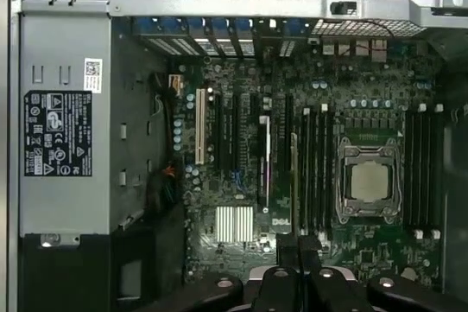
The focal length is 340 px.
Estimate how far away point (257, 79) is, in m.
0.403
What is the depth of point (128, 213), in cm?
29.0
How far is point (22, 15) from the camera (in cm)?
24.8
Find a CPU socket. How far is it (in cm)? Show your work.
Location: (367, 169)
Edge pixels: (368, 146), (368, 216)
Apparent size = 216 − 146 = 70 px
True size ≈ 8.3 cm
Distance from the camera = focal length × true size / apparent size = 340 × 8.3 / 70 = 40.3 cm
